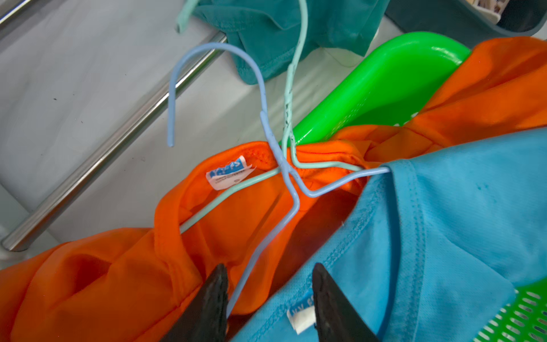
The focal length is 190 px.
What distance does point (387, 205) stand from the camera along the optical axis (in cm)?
12.5

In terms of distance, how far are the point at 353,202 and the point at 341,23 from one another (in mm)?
152

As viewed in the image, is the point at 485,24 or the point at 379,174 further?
the point at 485,24

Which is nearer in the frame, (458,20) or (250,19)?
(250,19)

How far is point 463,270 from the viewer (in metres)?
0.125

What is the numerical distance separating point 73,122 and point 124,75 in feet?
0.230

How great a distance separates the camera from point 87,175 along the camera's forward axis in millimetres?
170

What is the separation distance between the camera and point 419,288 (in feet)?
0.384

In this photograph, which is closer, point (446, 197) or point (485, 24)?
point (446, 197)

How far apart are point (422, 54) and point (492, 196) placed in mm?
101

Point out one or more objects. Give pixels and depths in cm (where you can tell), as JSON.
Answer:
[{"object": "blue hanger", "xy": [291, 189]}, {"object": "blue t-shirt", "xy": [444, 222], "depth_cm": 12.1}]

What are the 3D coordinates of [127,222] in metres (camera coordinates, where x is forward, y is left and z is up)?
(0.195, 0.146, -0.053)

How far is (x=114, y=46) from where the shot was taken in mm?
218

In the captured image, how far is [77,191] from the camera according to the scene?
17.1cm

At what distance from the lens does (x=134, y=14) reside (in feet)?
0.736

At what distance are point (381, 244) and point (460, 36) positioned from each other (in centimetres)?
24.7

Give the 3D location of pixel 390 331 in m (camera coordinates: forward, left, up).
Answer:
(0.117, -0.073, -0.094)

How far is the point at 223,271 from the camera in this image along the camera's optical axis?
0.091 meters
